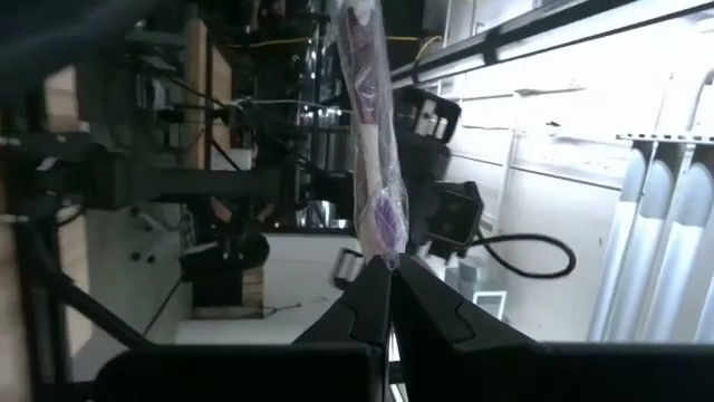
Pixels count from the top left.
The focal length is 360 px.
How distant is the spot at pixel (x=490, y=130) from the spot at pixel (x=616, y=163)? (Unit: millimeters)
1424 millimeters.
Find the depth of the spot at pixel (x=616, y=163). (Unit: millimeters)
2067 millimeters.
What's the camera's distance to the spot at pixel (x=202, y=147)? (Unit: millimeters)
1713 millimeters.
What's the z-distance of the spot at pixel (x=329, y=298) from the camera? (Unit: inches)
199 inches.
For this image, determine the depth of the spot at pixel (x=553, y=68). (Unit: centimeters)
255 centimeters.
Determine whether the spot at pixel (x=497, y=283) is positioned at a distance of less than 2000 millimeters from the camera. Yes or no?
No.
